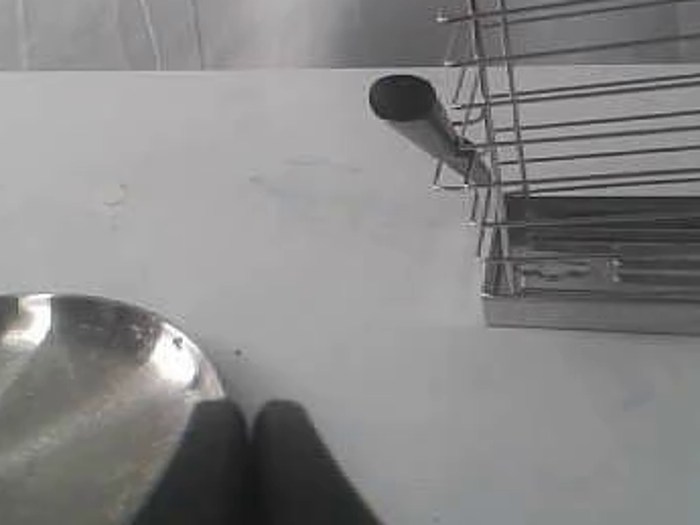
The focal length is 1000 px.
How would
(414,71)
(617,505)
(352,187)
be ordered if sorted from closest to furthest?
(617,505), (352,187), (414,71)

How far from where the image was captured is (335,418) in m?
0.404

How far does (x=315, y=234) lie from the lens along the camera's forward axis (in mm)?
531

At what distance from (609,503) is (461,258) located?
16.8 centimetres

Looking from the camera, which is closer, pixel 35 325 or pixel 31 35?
pixel 35 325

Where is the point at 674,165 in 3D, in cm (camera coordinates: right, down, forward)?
(17.0, -5.2, 55.5)

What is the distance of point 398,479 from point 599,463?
70 millimetres

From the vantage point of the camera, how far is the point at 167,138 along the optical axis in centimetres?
66.3

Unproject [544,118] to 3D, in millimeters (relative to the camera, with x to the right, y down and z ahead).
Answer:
(118, -88, 627)

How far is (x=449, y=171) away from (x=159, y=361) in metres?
0.220

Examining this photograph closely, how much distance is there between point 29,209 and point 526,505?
1.201 ft

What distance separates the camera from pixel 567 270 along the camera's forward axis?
46.9cm

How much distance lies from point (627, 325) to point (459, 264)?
0.085 metres

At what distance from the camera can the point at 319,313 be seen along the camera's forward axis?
469mm

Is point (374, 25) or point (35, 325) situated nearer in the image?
point (35, 325)

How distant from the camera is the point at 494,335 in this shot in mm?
441

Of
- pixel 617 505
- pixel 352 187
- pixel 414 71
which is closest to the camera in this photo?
pixel 617 505

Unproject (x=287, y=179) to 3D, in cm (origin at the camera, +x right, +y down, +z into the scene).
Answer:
(-3.7, -4.9, 59.0)

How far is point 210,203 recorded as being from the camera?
573 millimetres

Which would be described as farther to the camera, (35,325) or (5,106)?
(5,106)

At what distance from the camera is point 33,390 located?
1.403 feet

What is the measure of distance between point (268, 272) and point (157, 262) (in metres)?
0.065

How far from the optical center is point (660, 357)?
16.45 inches
